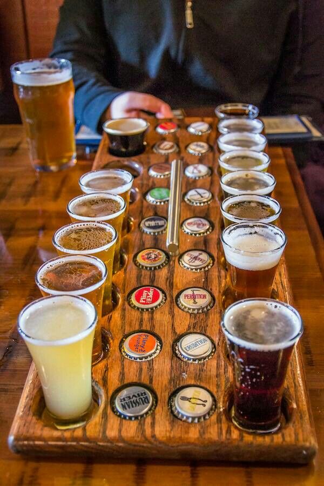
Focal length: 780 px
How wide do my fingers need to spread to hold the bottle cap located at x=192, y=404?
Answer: approx. 3.3 cm
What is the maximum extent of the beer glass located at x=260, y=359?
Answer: approx. 9.1 cm
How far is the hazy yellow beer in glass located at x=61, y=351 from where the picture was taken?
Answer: approx. 51.9 cm
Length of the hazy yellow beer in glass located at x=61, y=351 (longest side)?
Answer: approx. 8.8 cm
